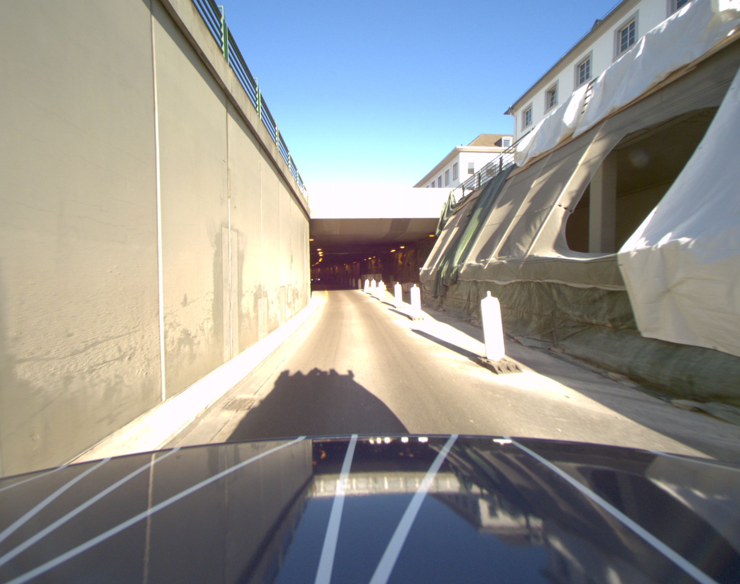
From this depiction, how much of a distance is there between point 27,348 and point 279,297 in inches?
290

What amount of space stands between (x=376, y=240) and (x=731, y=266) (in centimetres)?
2040

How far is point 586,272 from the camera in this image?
15.9 ft

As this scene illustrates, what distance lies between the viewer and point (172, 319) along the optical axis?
3715 mm

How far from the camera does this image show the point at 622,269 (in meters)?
4.31

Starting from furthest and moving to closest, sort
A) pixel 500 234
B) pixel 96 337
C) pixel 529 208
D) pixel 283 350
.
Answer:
pixel 500 234 → pixel 529 208 → pixel 283 350 → pixel 96 337

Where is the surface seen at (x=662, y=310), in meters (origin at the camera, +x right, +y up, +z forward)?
(3.72, -0.23, 3.98)

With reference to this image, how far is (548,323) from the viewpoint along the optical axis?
6417 millimetres

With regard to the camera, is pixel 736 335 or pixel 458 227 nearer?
pixel 736 335

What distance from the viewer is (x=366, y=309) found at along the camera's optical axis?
15.7m

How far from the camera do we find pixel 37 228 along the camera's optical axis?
2.07 metres

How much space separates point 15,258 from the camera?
1.93 m

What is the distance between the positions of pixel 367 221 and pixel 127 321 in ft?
50.8

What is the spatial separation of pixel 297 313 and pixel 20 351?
1075 cm

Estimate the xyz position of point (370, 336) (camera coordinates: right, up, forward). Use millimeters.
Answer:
(-8, -1312, 8814)

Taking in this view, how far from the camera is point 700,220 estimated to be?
3857 mm

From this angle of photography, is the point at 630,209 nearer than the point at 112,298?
No

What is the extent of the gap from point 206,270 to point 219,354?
5.04 feet

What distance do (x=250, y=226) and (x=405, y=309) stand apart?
9808 mm

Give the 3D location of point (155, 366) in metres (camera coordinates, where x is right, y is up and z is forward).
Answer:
(-2.56, -0.88, 3.39)

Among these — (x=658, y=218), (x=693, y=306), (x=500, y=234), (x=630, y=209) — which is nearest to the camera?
(x=693, y=306)

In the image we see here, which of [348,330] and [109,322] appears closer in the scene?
[109,322]

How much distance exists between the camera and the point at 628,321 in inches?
177
